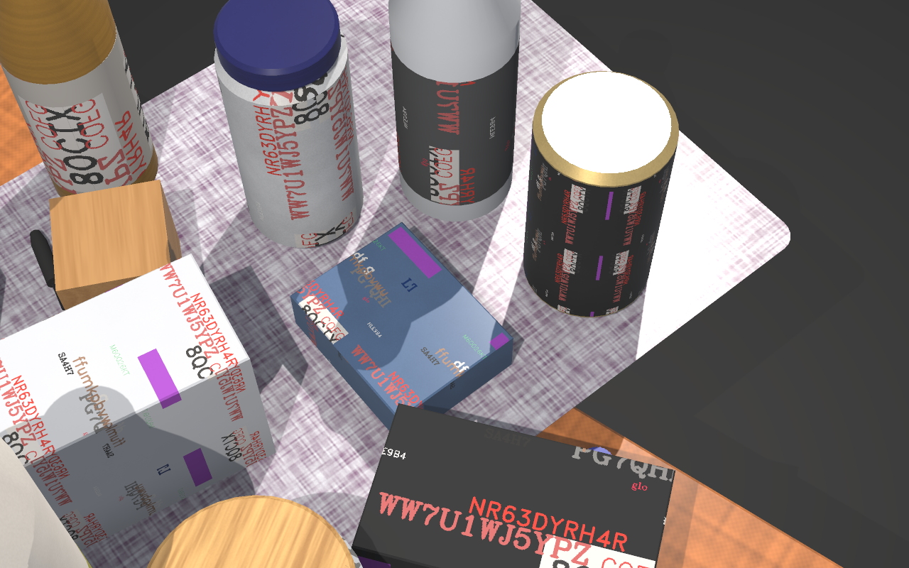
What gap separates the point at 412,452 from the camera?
574 millimetres

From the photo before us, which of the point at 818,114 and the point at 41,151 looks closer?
the point at 41,151

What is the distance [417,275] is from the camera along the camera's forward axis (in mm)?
673

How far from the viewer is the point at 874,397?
142.5cm

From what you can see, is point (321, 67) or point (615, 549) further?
point (321, 67)

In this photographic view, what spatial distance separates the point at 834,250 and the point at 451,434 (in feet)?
3.42

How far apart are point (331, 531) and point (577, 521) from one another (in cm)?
10.7

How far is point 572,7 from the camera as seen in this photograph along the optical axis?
67.74 inches

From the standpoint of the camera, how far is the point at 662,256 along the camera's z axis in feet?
2.34

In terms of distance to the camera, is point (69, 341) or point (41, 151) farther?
point (41, 151)

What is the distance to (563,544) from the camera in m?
0.55

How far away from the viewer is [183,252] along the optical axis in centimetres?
71.6

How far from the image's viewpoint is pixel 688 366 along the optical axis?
1.45 meters

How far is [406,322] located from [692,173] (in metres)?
0.19

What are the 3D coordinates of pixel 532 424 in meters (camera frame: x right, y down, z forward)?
(0.038, 0.069, 0.661)

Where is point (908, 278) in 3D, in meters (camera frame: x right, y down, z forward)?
(0.506, -0.006, 1.503)

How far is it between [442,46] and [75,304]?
217 millimetres
